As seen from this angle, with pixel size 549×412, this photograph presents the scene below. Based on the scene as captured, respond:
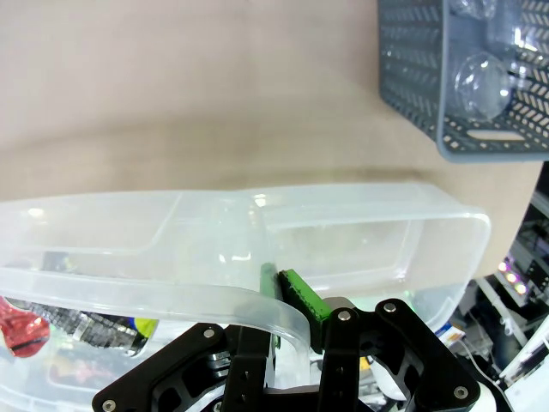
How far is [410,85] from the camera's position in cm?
22.4

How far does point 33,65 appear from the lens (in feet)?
0.735

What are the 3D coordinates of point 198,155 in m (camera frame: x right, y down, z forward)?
(-0.077, -0.057, 0.307)

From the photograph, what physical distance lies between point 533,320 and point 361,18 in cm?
190.0

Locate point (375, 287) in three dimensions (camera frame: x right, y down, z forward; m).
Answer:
(0.149, 0.111, 0.438)

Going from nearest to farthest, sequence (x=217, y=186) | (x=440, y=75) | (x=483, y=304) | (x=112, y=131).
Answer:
(x=440, y=75)
(x=112, y=131)
(x=217, y=186)
(x=483, y=304)

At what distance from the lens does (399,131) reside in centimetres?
31.8

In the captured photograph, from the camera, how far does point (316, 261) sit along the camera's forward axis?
15.78 inches

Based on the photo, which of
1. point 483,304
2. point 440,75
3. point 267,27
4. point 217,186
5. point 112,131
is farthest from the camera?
point 483,304

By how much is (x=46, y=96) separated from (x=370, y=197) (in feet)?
1.151

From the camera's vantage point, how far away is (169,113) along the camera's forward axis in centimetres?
27.9

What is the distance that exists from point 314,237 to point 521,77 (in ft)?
1.127

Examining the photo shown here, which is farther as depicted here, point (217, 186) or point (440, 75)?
point (217, 186)

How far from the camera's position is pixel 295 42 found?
0.846ft

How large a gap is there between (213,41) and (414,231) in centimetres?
33.5

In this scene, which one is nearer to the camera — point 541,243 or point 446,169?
point 446,169

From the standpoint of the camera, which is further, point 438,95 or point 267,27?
point 267,27

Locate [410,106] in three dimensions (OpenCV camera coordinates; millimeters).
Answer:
(114, -90, 236)

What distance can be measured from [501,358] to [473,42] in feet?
5.955

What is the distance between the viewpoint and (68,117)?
26.2cm

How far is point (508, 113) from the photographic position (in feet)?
0.995

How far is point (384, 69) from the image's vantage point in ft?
0.880

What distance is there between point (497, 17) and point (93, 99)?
1.483 feet
